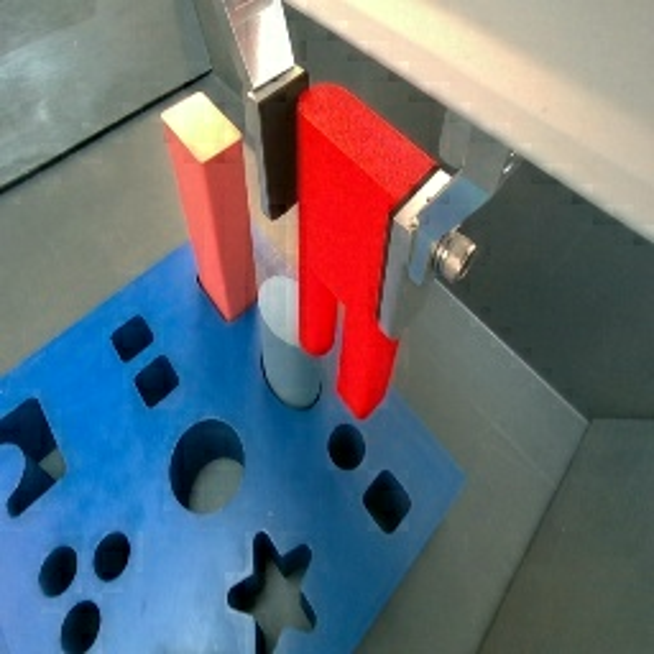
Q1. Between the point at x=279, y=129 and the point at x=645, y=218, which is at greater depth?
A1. point at x=279, y=129

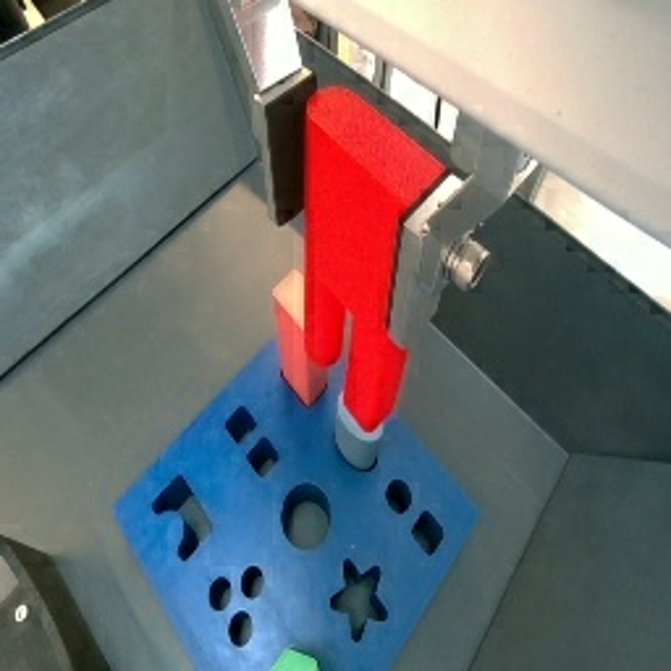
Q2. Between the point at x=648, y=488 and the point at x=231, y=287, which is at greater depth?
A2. point at x=231, y=287

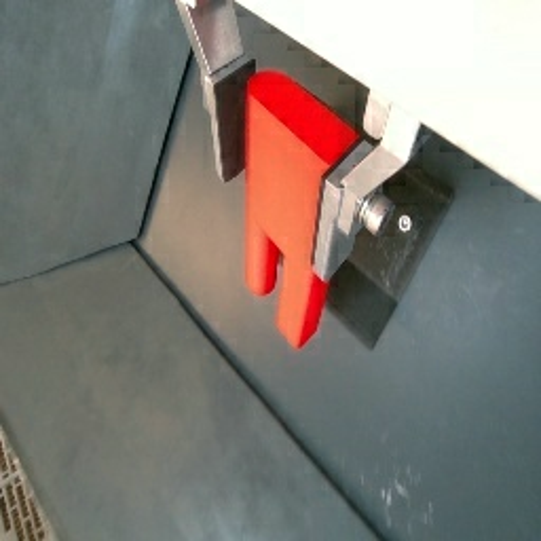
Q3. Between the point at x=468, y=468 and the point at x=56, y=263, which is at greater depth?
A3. point at x=56, y=263

